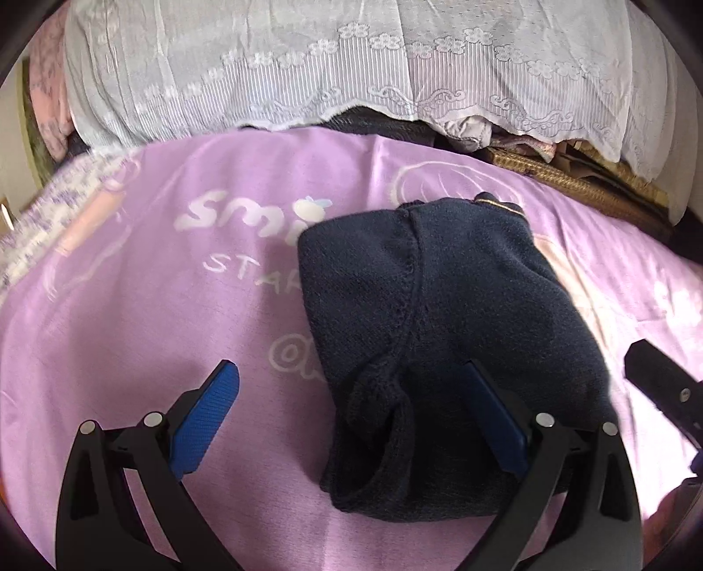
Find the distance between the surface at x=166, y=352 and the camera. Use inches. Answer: It's roughly 5.3 in from the lens.
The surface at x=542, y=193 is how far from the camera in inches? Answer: Its depth is about 10.7 in.
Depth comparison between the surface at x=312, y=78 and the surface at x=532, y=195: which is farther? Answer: It's the surface at x=312, y=78.
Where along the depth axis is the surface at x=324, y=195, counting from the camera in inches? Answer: Looks like 10.4 in.
